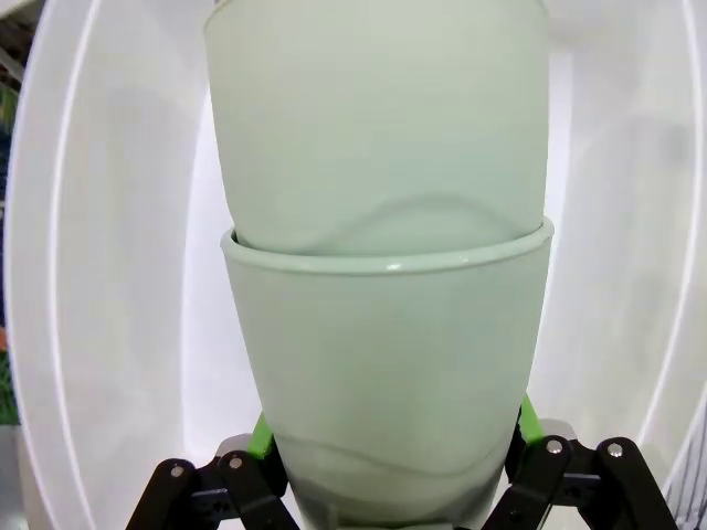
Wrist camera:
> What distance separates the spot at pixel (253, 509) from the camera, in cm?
7.8 centimetres.
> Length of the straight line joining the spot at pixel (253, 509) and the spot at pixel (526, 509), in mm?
61 millimetres.
